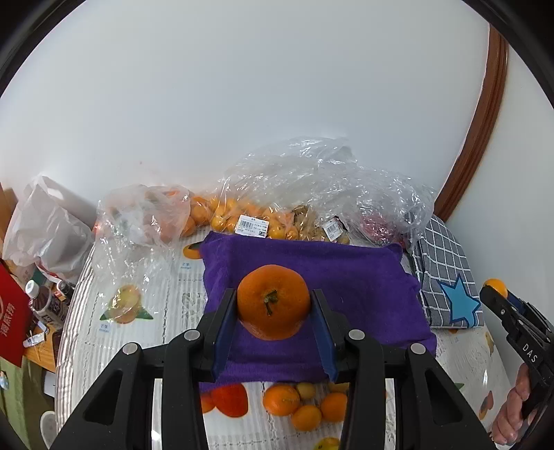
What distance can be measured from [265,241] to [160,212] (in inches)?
7.07

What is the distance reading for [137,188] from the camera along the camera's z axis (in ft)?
0.941

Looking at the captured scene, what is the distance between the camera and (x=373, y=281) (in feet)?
1.182

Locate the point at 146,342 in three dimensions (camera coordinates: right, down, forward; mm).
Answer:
(-166, 134, 217)

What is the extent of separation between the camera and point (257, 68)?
0.922 ft

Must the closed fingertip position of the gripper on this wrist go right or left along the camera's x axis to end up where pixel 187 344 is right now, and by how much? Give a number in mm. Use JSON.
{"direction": "left", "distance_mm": 32}

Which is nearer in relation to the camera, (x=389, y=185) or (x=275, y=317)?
(x=275, y=317)

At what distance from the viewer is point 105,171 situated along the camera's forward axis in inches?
13.46

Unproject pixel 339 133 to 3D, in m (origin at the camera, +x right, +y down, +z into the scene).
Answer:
(0.139, -0.225, 0.393)

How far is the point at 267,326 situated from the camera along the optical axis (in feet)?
0.332

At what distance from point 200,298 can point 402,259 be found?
439mm

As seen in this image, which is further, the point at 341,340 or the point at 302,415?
the point at 302,415

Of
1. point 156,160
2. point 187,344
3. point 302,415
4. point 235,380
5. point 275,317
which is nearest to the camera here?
point 187,344

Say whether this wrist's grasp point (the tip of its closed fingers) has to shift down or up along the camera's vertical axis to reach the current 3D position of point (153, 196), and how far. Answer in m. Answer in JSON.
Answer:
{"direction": "up", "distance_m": 0.104}

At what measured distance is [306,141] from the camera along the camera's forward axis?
1.268ft

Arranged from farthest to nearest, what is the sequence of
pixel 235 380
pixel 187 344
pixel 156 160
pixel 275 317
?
1. pixel 156 160
2. pixel 235 380
3. pixel 275 317
4. pixel 187 344

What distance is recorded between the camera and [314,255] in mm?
370

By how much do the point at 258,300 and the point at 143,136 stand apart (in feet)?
1.327

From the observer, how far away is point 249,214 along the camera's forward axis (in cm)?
39.3

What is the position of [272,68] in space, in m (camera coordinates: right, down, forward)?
(-0.003, -0.303, 0.285)

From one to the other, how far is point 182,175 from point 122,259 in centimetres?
21.6

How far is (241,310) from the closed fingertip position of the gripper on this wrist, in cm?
3.1

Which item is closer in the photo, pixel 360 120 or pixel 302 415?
pixel 302 415

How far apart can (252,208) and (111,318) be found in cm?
31.1

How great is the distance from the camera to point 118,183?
1.217ft

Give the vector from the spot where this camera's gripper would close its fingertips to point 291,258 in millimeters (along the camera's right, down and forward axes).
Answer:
(29, -2, 231)

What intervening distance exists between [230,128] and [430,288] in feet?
1.707
